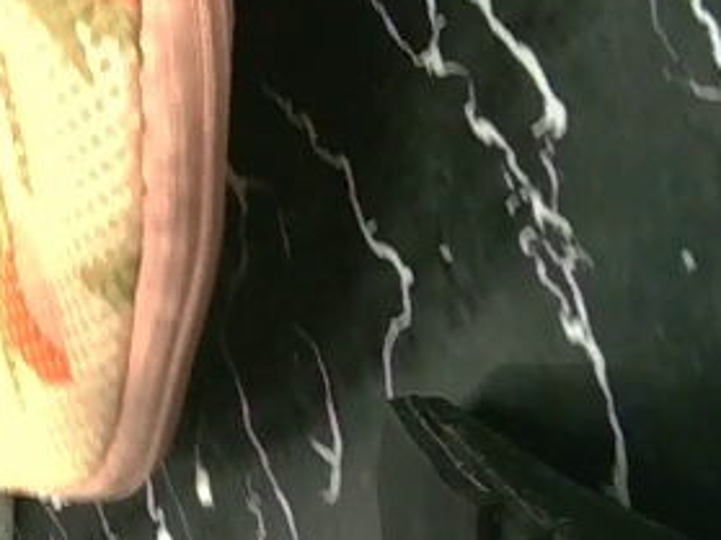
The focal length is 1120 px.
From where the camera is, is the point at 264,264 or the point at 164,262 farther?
the point at 264,264

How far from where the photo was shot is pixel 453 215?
15.3 cm

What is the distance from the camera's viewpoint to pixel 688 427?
0.128m

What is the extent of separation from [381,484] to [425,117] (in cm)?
5.0

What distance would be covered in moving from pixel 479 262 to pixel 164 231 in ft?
0.135

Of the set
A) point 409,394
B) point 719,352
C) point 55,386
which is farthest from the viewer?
point 55,386

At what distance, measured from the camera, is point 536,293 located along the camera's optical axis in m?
0.143

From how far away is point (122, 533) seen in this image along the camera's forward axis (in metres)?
0.228

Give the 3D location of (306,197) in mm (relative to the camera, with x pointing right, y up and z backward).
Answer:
(-9, 11, -176)

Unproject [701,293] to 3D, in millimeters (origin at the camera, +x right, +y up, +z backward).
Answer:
(35, -3, -126)

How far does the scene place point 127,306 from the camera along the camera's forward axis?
151 mm

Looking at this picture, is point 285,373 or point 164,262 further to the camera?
point 285,373

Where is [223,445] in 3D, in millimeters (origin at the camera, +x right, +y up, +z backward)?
(-25, -31, -197)

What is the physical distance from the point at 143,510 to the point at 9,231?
0.071 m

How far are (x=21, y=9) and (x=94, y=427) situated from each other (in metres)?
0.064

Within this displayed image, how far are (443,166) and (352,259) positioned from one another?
0.023 m

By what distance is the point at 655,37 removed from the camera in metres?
0.129

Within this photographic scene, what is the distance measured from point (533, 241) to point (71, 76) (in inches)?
2.41

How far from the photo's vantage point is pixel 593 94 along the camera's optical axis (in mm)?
135

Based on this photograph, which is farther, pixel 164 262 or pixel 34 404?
pixel 34 404

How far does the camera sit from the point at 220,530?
19.9cm

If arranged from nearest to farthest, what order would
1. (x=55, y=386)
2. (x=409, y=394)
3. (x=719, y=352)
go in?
(x=719, y=352)
(x=409, y=394)
(x=55, y=386)

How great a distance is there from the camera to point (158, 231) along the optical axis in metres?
0.143
